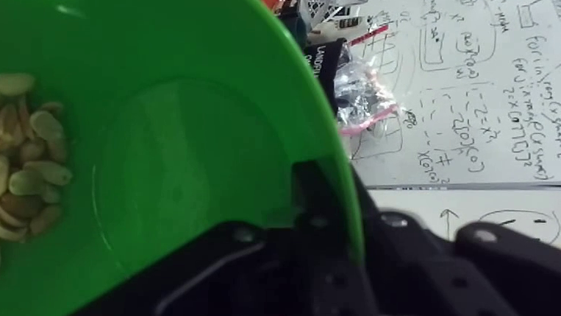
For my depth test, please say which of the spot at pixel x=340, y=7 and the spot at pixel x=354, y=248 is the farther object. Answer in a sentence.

The more distant is the spot at pixel x=340, y=7.

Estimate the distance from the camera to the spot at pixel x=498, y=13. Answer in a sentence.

That's 1.61 metres.

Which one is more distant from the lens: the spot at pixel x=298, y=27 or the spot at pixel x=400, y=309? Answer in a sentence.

It would be the spot at pixel x=298, y=27.

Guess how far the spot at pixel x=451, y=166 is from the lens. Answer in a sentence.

The camera is 1.46 metres from the spot at pixel x=451, y=166.

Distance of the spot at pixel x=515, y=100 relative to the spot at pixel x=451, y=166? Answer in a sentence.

It comes to 0.25 metres.

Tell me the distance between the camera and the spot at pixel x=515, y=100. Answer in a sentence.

The spot at pixel x=515, y=100 sits about 1.49 metres away.

